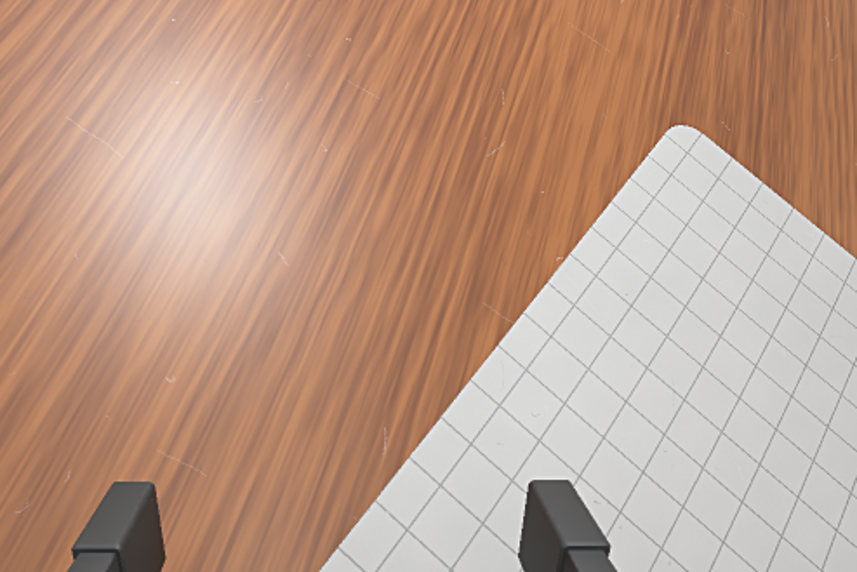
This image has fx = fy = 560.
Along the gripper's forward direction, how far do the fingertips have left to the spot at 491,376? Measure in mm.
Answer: 82
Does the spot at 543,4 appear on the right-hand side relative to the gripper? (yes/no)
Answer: Yes.
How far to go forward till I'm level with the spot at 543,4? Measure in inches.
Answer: 8.6
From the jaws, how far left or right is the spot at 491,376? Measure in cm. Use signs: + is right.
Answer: +5.4
